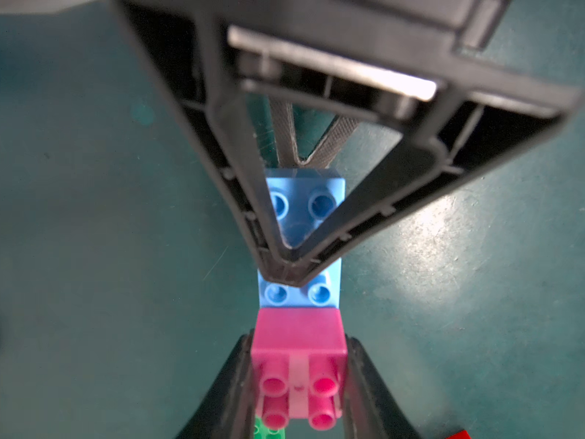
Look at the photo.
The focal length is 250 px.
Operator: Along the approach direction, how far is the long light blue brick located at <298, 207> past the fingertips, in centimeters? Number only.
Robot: 1.8
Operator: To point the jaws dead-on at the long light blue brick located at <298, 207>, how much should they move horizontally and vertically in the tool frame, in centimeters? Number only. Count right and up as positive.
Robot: -0.2, 5.0
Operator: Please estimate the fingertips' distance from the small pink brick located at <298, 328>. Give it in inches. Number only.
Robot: 0.6
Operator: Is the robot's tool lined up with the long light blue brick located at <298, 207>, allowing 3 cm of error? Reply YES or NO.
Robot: NO
